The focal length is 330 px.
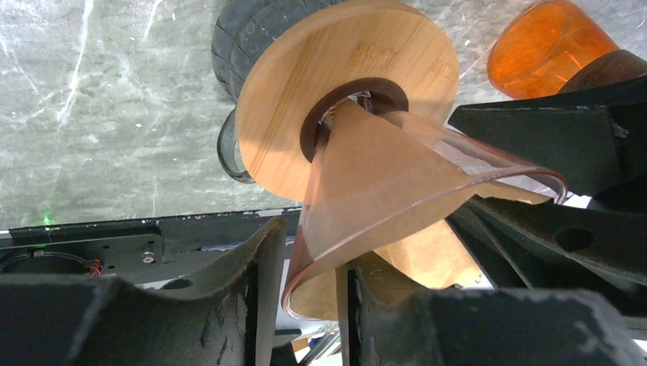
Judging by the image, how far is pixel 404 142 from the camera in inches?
4.09

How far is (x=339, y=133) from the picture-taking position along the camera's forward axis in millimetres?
135

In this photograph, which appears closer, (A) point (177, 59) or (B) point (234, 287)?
(B) point (234, 287)

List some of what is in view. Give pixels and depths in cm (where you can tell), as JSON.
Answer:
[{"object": "glass carafe", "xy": [243, 30]}, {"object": "brown paper coffee filter", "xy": [427, 259]}, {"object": "round wooden collar", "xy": [306, 91], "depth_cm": 14.5}]

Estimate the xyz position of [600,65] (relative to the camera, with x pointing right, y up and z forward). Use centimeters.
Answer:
(21.0, 9.0, 24.6)

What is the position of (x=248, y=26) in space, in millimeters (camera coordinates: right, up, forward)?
(-44, 95, 195)

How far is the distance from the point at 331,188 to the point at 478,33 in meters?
0.266

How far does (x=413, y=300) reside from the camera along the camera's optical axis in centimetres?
3.4

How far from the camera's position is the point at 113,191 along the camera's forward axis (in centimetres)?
29.0

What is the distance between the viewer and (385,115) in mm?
139

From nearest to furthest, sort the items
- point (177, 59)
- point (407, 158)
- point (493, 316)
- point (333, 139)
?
point (493, 316) < point (407, 158) < point (333, 139) < point (177, 59)

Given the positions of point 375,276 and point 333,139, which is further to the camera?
point 333,139

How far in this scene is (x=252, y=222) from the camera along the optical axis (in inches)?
15.44

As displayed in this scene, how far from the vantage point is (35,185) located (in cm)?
25.9

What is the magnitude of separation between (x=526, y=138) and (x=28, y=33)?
271 millimetres

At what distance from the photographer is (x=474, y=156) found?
0.092m

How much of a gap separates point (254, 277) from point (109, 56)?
0.200m

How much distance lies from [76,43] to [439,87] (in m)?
0.213
